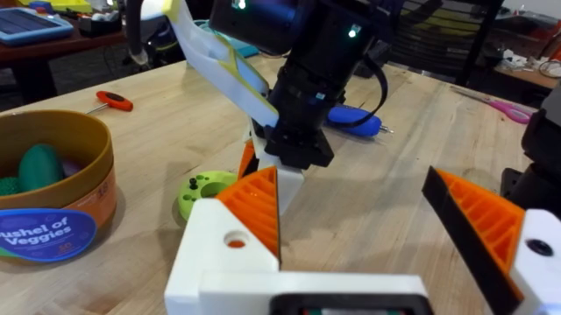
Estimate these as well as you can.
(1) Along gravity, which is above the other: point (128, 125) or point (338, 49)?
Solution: point (338, 49)
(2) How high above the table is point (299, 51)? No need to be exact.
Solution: ~20 cm
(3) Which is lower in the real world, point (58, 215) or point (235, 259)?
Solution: point (58, 215)
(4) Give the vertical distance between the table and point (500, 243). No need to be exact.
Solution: ~21 cm
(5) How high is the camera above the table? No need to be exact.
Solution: ~28 cm
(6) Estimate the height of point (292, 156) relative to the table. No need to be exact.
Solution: ~12 cm
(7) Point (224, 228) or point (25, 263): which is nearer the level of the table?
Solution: point (25, 263)
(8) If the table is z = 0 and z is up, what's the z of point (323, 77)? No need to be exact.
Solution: ~19 cm
